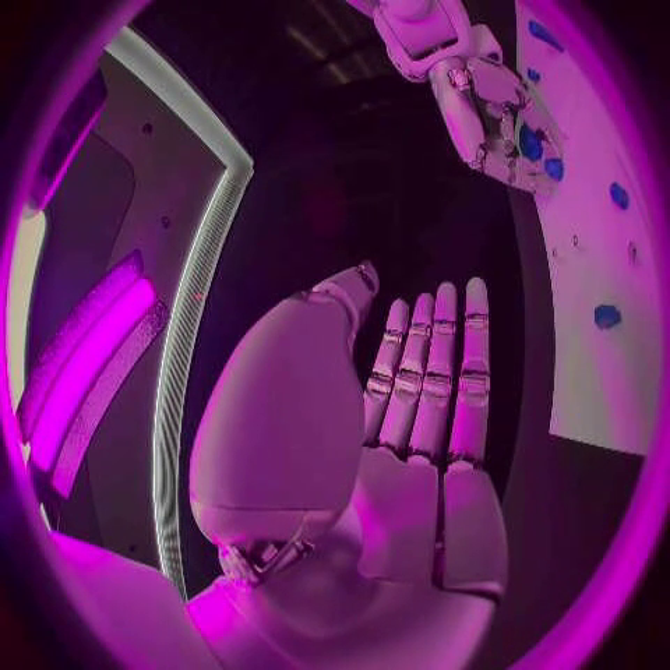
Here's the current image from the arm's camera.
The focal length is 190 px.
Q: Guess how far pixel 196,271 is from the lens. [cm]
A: 114.3 centimetres.
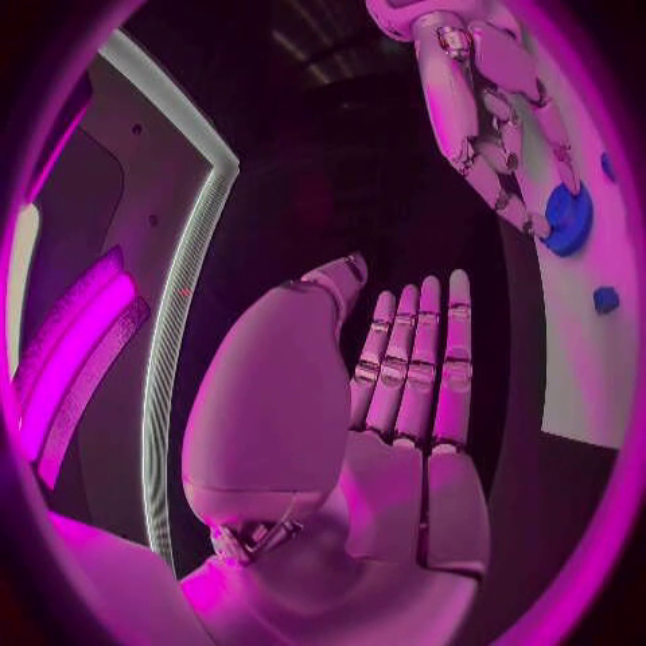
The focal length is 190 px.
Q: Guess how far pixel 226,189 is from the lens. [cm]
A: 134.3 centimetres.
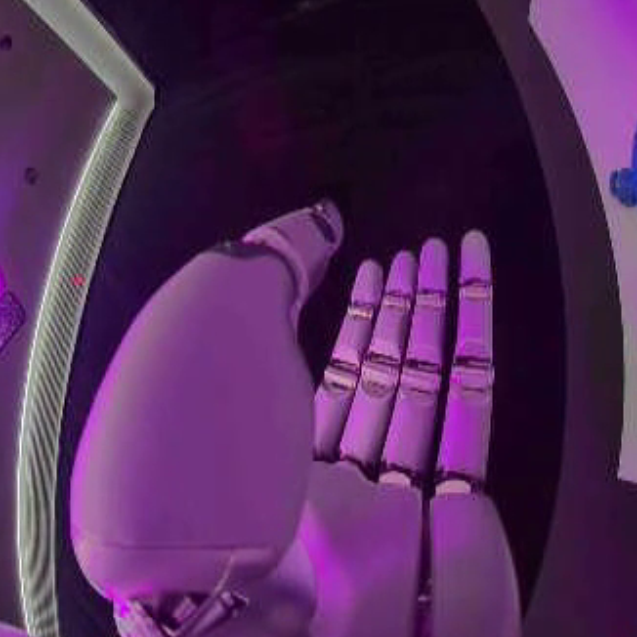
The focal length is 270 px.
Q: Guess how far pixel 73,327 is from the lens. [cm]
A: 92.8 centimetres.
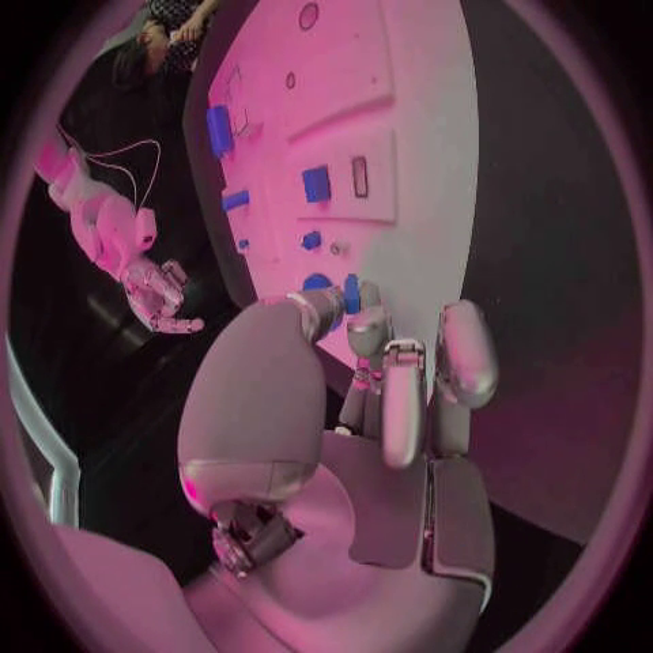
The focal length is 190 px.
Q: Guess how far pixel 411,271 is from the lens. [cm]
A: 13.0 centimetres.
